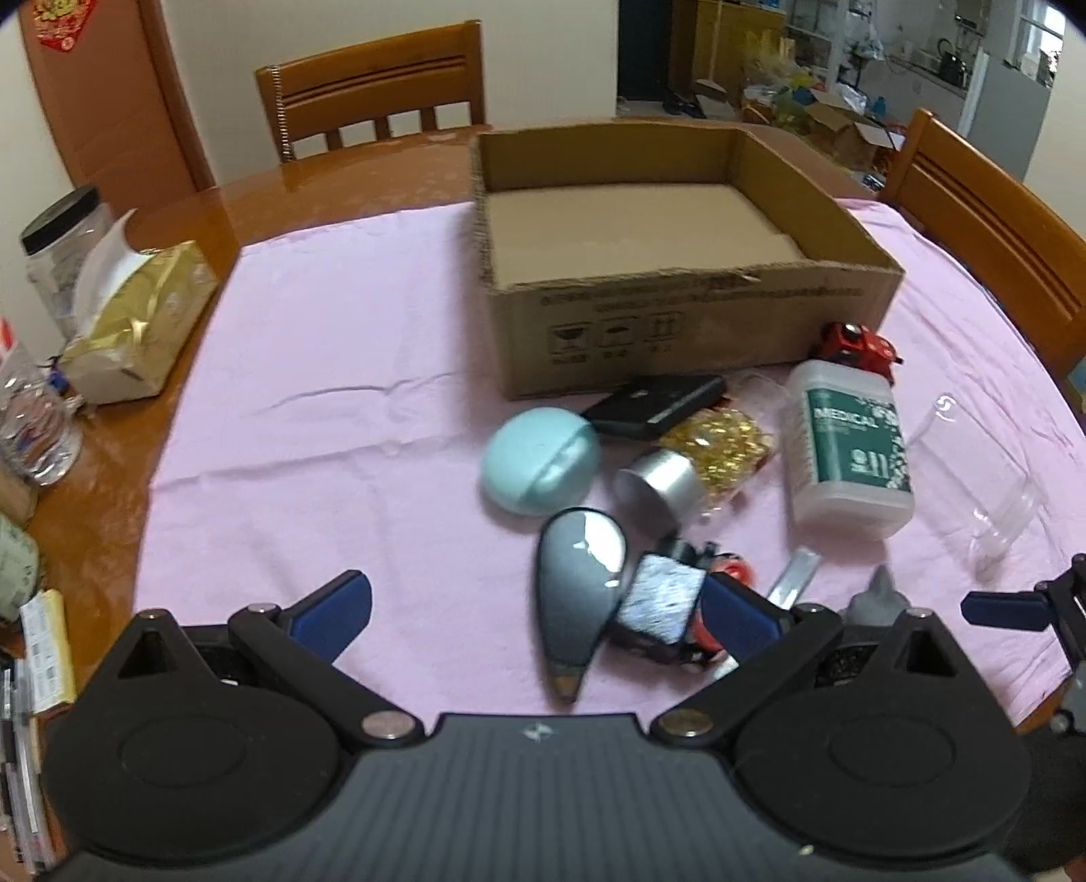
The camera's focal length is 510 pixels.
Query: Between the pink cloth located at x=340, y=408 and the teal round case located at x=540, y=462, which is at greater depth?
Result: The pink cloth
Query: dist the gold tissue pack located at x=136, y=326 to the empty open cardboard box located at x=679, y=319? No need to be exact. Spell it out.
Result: Thirty-seven centimetres
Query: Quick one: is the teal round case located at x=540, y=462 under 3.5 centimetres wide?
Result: No
